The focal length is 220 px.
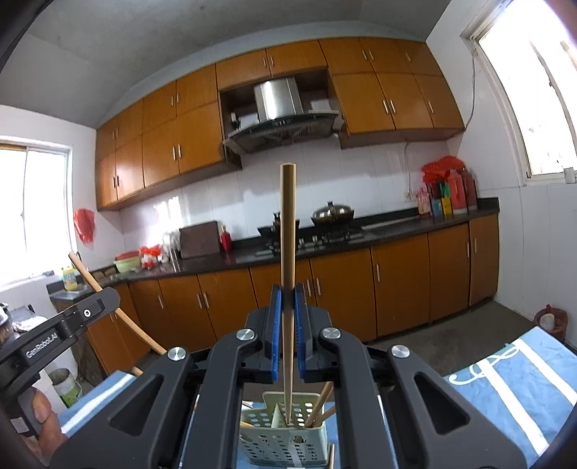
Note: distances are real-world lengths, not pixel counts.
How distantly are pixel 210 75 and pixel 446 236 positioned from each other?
2.216m

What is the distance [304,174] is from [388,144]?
815 millimetres

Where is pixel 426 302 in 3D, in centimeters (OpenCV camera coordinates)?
(94.8, 47.2, 127.0)

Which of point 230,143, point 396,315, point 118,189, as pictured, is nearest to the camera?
point 396,315

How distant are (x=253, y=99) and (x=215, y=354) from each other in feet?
6.888

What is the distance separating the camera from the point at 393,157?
1.737m

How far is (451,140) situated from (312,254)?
1.751 metres

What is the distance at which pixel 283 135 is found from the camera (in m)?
1.581

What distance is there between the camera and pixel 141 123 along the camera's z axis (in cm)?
156.7

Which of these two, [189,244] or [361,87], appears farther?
[189,244]

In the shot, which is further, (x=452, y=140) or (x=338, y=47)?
(x=452, y=140)

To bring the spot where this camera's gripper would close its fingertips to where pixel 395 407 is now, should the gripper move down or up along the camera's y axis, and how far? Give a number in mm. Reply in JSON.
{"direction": "down", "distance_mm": 17}

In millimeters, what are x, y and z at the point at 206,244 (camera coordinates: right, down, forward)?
(-738, 94, 1905)

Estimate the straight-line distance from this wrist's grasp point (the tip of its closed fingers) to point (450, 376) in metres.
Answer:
0.450

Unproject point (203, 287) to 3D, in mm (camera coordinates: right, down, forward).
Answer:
(-576, 363, 1408)

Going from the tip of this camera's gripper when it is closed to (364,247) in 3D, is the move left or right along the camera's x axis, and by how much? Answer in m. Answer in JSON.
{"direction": "right", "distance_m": 0.452}

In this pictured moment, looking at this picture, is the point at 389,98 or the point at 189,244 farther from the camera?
the point at 189,244

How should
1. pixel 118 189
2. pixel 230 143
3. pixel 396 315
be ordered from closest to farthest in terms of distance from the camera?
pixel 396 315 → pixel 230 143 → pixel 118 189

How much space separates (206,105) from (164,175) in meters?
0.663

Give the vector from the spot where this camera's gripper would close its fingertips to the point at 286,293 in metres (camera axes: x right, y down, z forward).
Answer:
(-0.002, -0.005, -0.015)

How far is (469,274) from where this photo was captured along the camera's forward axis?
1.206m

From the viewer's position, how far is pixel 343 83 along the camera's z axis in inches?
54.22

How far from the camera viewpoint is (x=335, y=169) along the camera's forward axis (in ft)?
5.923

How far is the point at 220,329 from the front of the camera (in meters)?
1.430

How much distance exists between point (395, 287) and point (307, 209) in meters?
0.950

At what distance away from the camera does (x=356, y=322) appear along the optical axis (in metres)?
1.333

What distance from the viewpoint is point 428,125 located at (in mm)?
1335
